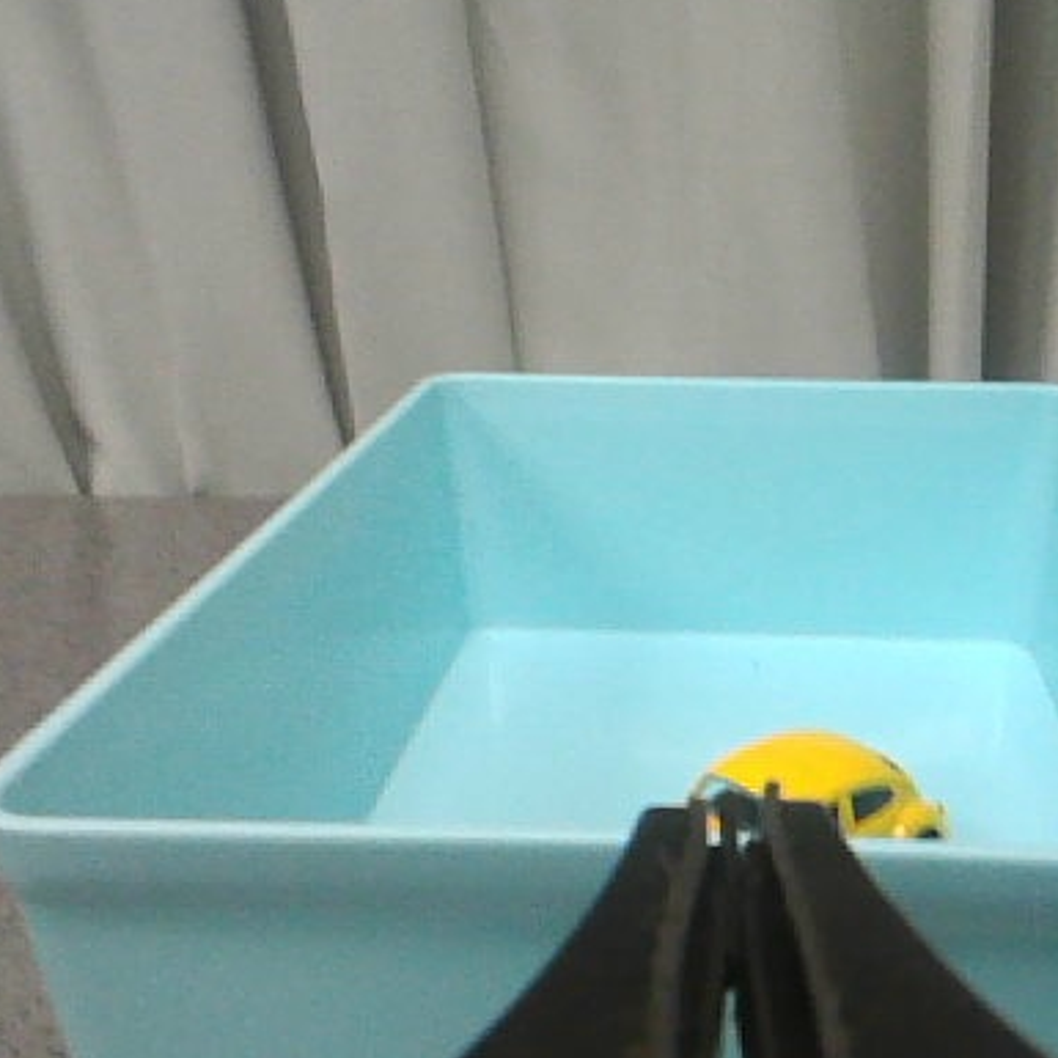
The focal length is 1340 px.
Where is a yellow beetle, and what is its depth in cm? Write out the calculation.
Position in the image: (834, 770)
Edges: (727, 755), (941, 808)
Span in the image = √((941 − 727)² + (808 − 755)²) = 220 px
True span ≈ 6.3 cm
Depth = focal length × true span / span in the image = 1340 × 6.3 / 220 = 38.4 cm
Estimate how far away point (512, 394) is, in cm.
50.0
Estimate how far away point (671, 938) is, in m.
0.094
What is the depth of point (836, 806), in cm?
34.3
